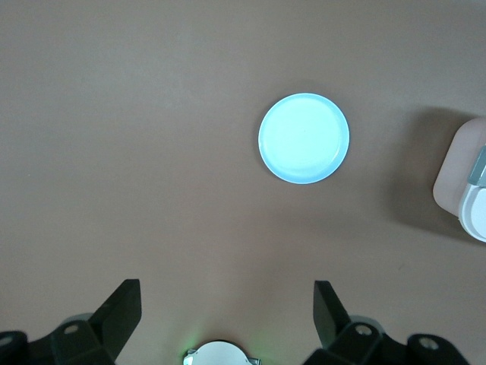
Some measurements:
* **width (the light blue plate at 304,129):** 18.6 cm
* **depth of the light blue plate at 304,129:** 61.6 cm
